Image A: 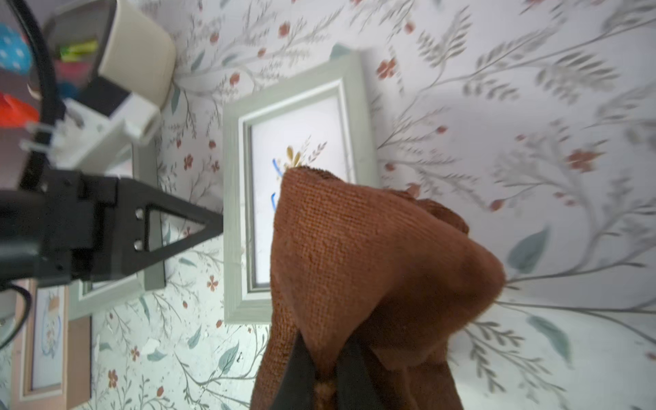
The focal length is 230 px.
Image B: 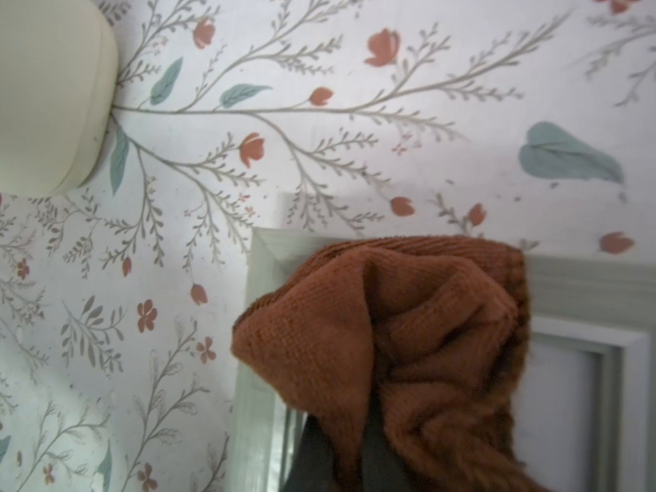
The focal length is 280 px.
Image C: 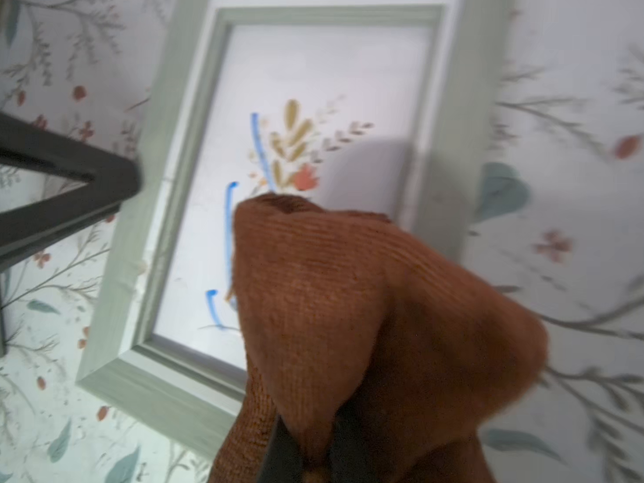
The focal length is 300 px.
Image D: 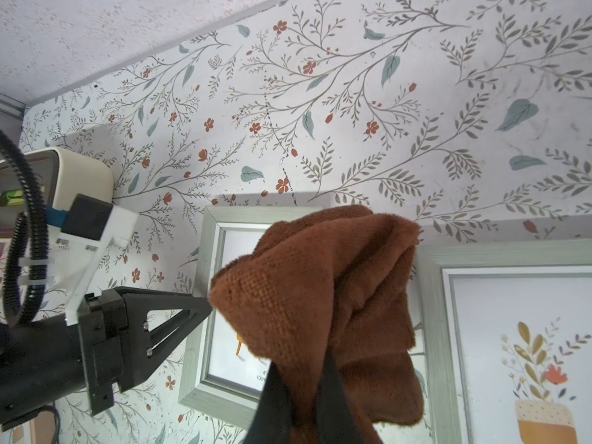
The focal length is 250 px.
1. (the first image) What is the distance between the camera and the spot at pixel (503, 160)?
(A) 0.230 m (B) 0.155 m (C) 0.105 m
B
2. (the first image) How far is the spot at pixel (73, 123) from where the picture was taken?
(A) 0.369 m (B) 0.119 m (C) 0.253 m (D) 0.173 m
D
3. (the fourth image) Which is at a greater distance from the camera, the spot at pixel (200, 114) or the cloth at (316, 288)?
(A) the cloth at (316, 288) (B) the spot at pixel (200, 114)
B
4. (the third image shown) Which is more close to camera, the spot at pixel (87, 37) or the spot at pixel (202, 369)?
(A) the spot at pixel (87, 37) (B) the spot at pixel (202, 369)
B
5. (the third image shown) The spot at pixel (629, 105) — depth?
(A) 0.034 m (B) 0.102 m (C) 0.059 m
B
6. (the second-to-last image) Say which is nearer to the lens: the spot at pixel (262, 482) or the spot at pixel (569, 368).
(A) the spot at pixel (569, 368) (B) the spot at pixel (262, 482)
B
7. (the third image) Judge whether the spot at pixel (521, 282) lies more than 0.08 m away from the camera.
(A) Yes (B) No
A
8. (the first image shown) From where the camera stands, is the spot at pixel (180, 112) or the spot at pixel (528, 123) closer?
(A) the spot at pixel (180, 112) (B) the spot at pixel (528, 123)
B
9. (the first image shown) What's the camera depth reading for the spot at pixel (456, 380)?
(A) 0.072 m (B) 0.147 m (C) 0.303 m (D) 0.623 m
B
